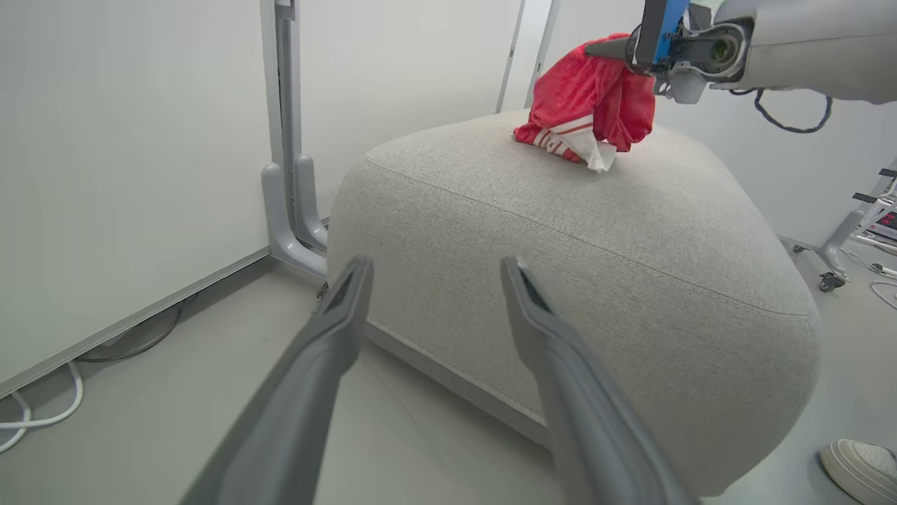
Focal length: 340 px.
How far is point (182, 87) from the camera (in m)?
0.43
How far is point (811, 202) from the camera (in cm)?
113.8
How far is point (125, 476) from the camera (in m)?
0.37
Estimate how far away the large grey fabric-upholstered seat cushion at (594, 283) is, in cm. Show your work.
Actual size ≈ 52.1 cm
Opposite edges: (335, 199), (818, 356)
Apparent size = √((818 − 335)² + (356 − 199)²) = 508 px
Distance = focal length × actual size ÷ apparent size = 340 × 52.1 ÷ 508 = 34.9 cm
